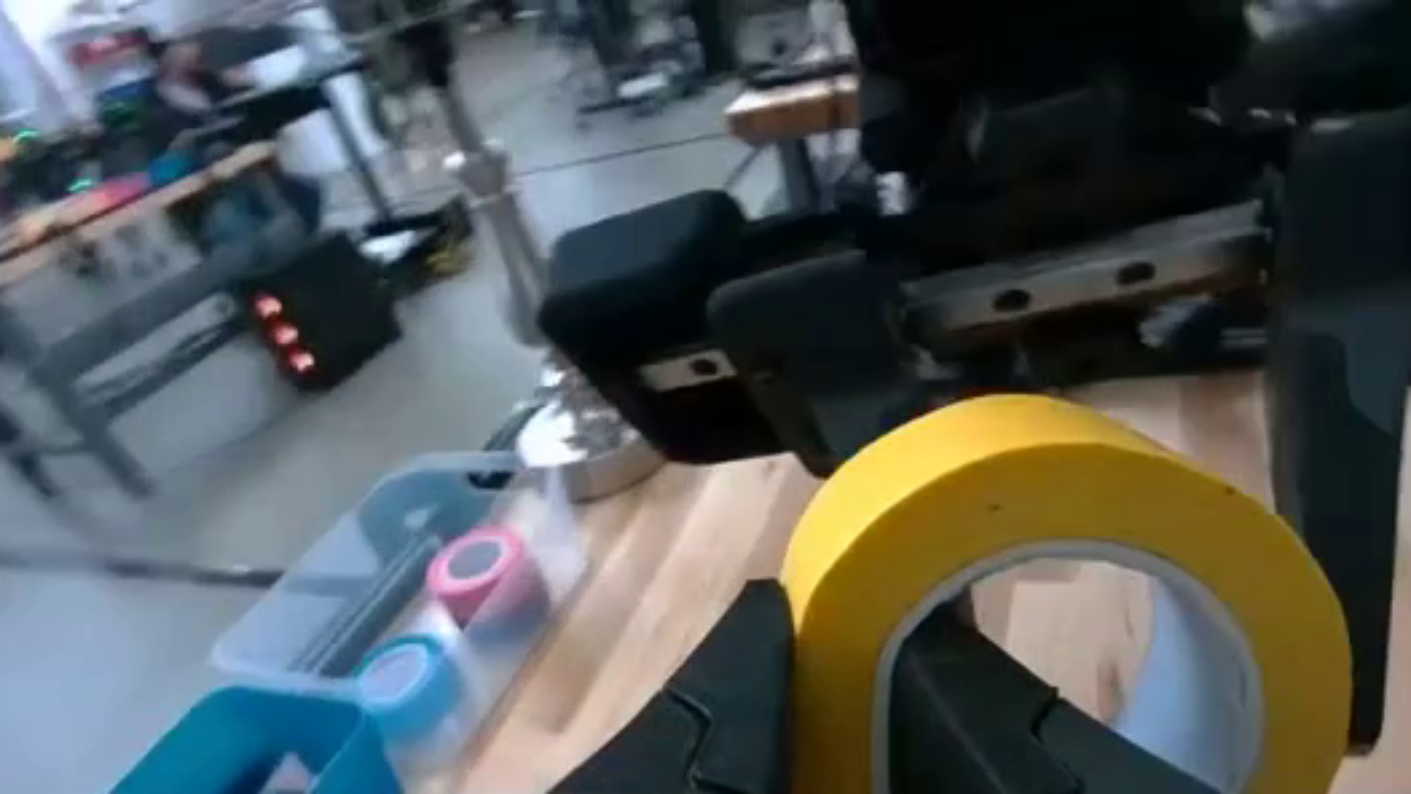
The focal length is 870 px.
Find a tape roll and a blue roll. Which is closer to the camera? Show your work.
Tape roll: at (1012, 481), depth ~ 8.5 cm
Blue roll: at (406, 674), depth ~ 48.0 cm
Comparison: 8.5 < 48.0
Answer: tape roll
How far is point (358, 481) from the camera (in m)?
2.806
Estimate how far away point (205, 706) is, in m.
0.470
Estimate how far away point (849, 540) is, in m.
0.088
